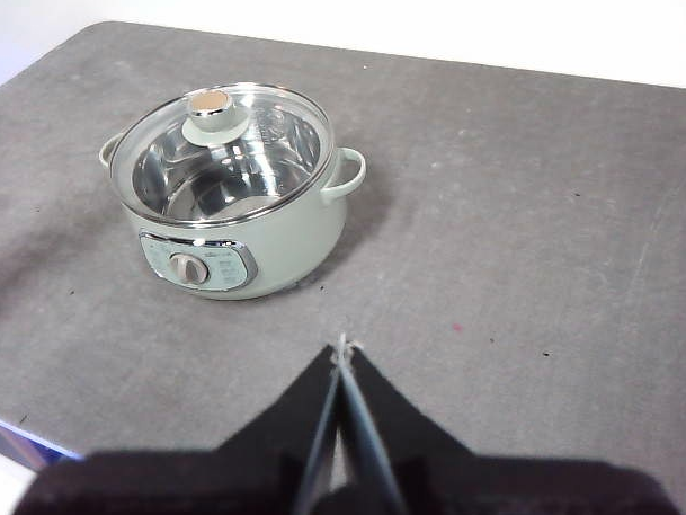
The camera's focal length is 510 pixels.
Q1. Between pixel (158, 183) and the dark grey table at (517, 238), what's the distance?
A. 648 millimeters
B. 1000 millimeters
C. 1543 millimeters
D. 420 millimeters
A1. D. 420 millimeters

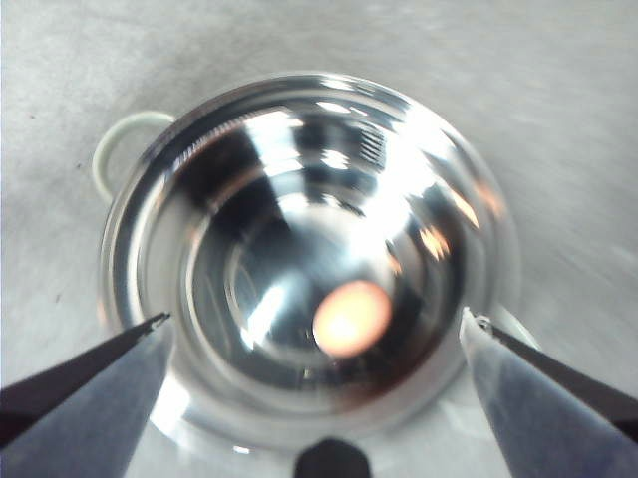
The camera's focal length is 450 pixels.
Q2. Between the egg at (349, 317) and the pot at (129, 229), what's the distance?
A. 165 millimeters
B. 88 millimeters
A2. A. 165 millimeters

